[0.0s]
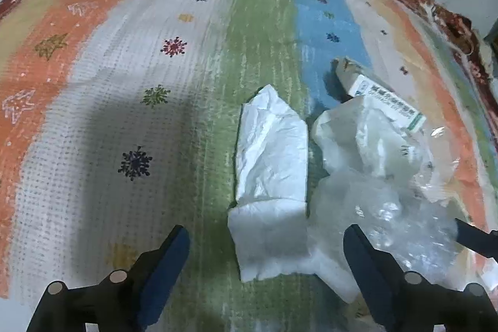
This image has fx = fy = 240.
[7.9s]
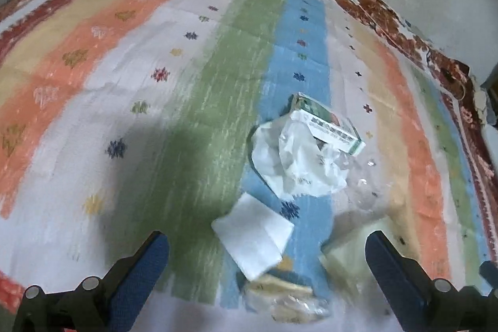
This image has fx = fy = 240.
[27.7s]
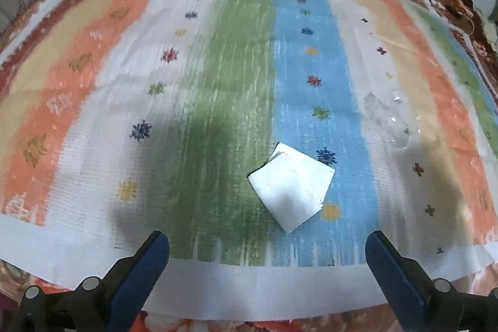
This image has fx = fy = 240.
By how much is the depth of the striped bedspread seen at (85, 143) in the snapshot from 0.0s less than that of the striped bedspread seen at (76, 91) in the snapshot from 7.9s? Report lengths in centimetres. 7.6
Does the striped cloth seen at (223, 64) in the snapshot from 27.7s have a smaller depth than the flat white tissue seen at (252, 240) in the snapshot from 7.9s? No.
